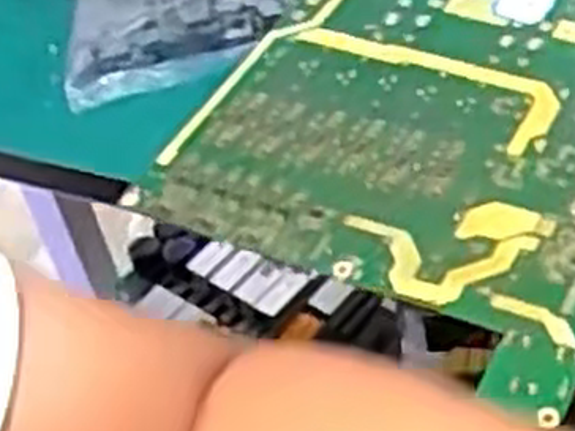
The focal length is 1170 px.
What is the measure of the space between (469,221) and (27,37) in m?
0.294

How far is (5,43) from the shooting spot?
0.641 metres

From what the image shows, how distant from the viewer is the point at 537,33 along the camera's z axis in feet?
1.701

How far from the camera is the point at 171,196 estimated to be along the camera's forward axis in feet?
1.563

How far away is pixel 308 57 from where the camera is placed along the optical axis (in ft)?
1.721

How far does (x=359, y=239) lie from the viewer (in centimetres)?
45.0

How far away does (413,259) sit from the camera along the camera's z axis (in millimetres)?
438

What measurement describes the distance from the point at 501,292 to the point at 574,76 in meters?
0.123

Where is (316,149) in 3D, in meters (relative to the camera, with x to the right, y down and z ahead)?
(0.012, -0.027, 0.488)

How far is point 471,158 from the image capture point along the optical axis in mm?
466

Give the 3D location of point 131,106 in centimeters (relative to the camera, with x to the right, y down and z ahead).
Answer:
(-7.2, -5.2, 57.6)

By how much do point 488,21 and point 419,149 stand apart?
9.4 centimetres

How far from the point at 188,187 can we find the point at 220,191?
0.042 feet

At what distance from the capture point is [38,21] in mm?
632

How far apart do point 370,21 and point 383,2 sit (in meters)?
0.015

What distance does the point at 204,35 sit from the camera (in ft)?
1.957

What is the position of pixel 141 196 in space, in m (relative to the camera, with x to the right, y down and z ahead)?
(-0.056, -0.008, 0.482)
